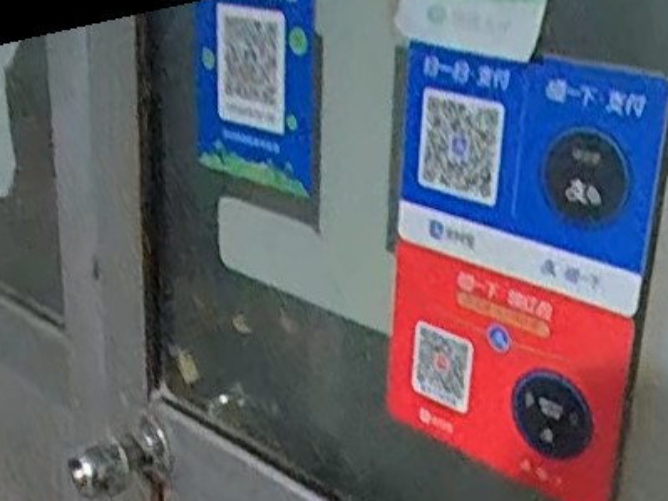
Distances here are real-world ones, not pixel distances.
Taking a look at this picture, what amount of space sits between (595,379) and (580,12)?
0.634ft

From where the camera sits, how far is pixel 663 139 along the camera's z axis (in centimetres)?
45.3

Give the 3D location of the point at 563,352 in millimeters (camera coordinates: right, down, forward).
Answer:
(125, 56, 528)

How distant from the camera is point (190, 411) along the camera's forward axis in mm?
812

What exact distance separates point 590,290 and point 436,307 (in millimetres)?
108

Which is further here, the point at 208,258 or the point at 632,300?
the point at 208,258

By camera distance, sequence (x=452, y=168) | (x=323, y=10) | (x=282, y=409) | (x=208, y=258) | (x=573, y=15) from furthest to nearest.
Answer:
(x=208, y=258), (x=282, y=409), (x=323, y=10), (x=452, y=168), (x=573, y=15)

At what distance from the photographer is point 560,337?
52.6 cm

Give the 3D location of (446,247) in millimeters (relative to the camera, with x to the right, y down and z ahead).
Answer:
(66, -2, 576)

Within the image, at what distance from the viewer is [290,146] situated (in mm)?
650

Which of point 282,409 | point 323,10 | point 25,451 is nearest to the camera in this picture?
point 323,10

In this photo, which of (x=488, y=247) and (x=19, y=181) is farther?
(x=19, y=181)

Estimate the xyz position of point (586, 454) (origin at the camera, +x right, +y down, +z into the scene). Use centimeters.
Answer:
(14.1, 11.4, 54.0)

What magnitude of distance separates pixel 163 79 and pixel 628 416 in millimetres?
482

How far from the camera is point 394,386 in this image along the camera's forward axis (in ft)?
2.058

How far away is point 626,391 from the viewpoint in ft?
1.626

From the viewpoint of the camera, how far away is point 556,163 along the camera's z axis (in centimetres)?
50.1

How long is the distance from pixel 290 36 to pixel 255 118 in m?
0.102

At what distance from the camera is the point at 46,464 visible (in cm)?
123.8

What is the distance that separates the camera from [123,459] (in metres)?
0.824

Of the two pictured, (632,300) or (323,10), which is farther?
(323,10)

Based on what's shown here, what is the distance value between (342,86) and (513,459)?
0.863 feet

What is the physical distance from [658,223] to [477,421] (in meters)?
0.186
